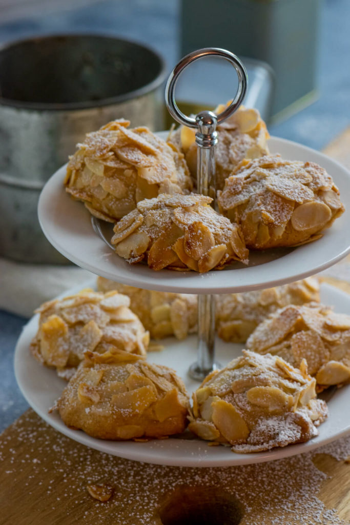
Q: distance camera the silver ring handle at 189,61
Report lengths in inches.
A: about 18.9 inches
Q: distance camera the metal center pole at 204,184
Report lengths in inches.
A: about 20.7 inches
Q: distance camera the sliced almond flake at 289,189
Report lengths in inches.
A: about 19.7 inches
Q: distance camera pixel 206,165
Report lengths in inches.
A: about 20.4 inches
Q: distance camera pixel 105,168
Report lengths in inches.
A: about 20.4 inches
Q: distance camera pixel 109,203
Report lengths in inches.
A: about 20.5 inches
